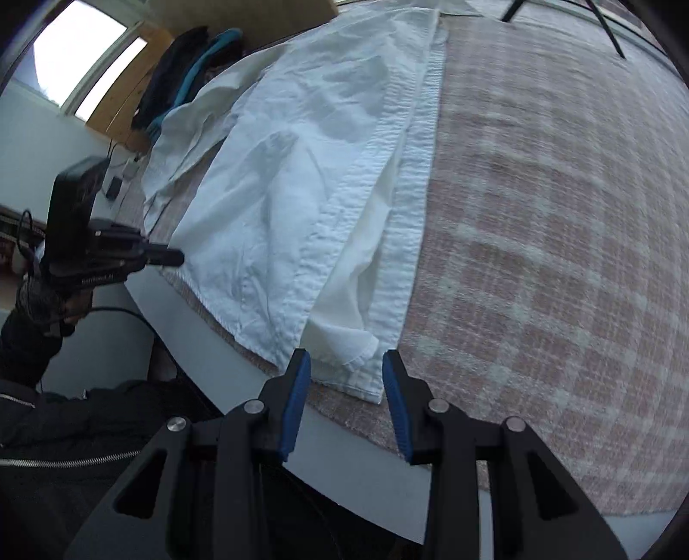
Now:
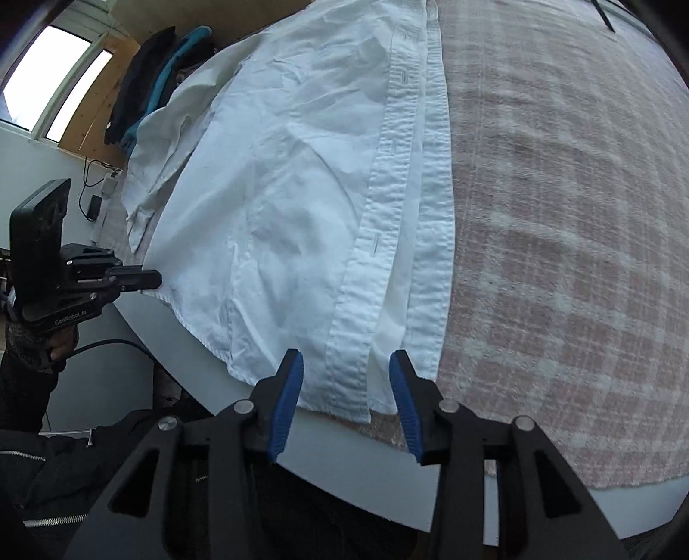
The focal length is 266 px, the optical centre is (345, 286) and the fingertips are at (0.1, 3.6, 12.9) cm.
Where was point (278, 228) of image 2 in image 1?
[280, 222]
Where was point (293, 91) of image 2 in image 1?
[304, 101]
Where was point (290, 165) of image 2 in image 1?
[291, 168]
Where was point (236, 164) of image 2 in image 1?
[248, 164]
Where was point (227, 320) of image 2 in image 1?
[240, 295]
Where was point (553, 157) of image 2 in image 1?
[530, 177]
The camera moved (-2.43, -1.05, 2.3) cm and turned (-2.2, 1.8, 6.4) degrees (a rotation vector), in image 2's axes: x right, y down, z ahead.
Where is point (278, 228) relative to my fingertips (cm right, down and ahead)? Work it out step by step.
Match in image 1: (280, 222)
Lens distortion: too large to triangulate
Depth by eye ~ 17.6 cm
Right of the camera ~ -4.6 cm
Down from the camera ~ -4.1 cm
Offset = (right, down, depth) - fingertips = (-4.6, -4.1, 17.6) - (0.1, 3.6, 12.9) = (-4.7, -7.7, 4.7) cm
If I closed now, would that point be between the fingertips? no
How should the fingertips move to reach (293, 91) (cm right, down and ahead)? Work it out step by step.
Match in image 1: (304, 101)
Lens distortion: too large to triangulate
Depth by eye ~ 20.5 cm
Right of the camera ~ -5.0 cm
Down from the camera ~ -19.2 cm
Offset = (right, down, depth) - fingertips = (-5.0, -19.2, 20.5) - (0.1, 3.6, 12.9) = (-5.1, -22.8, 7.6) cm
If I closed now, would that point be between the fingertips? no
